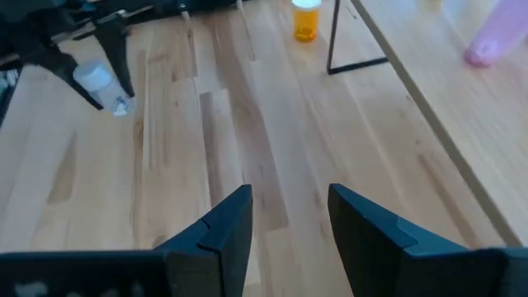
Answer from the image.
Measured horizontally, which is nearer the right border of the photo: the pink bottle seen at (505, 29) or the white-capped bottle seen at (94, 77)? The pink bottle
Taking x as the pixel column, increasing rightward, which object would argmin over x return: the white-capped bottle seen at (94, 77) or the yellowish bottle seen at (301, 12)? The white-capped bottle
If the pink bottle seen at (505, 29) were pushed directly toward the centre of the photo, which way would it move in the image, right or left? Left
